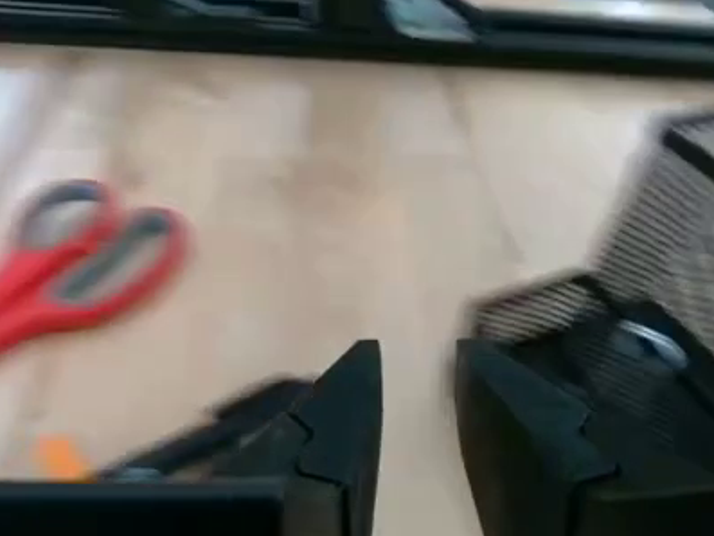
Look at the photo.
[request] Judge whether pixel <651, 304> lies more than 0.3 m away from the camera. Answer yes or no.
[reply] no
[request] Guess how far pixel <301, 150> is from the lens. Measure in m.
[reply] 0.319 m
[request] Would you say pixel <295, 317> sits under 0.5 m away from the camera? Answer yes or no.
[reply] yes
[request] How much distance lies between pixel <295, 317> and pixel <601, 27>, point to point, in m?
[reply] 0.370 m
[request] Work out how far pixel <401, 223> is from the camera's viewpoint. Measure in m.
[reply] 0.281 m
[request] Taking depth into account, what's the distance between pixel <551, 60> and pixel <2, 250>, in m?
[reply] 0.370 m
